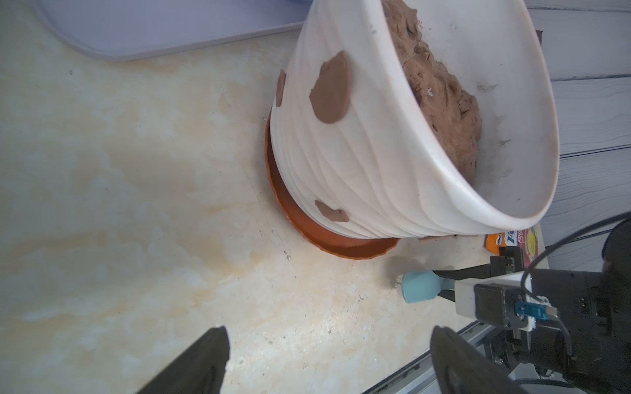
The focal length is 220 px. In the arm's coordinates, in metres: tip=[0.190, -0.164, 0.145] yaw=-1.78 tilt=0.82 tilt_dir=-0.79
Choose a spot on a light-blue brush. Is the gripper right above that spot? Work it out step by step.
Light-blue brush: at (418, 287)
Where the gripper would land: (249, 287)
Offset right in the picture ~ 0.208 m
Offset up in the picture ~ -0.013 m
Picture right, in the arm's axes = (cos(yaw), sin(yaw)) = (cos(-1.78), sin(-1.78)) = (-0.208, -0.978)
Picture up, in the arm's axes = (-sin(yaw), cos(yaw)) = (0.978, -0.208)
Move = offset right * picture right + offset up * picture up = 0.208 * (-0.208, -0.978) + (-0.013) * (0.978, -0.208) = (-0.056, -0.201) m
Target = tip + move = (0.190, -0.164) + (-0.056, -0.201) = (0.134, -0.365) m
Distance to move = sqrt((-0.056)**2 + (-0.201)**2) = 0.209 m
Lined up (within 0.02 m)? 0.209 >= 0.02, so no
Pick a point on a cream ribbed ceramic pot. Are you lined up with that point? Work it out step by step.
Cream ribbed ceramic pot: at (358, 153)
Where the gripper would land: (249, 287)
Offset right in the picture ~ 0.021 m
Offset up in the picture ~ 0.078 m
Picture right, in the arm's axes = (cos(yaw), sin(yaw)) = (cos(-1.78), sin(-1.78)) = (-0.208, -0.978)
Picture up, in the arm's axes = (-sin(yaw), cos(yaw)) = (0.978, -0.208)
Move = offset right * picture right + offset up * picture up = 0.021 * (-0.208, -0.978) + 0.078 * (0.978, -0.208) = (0.072, -0.037) m
Target = tip + move = (0.190, -0.164) + (0.072, -0.037) = (0.262, -0.201) m
Distance to move = sqrt(0.072**2 + (-0.037)**2) = 0.081 m
Lined up (within 0.02 m)? 0.081 >= 0.02, so no
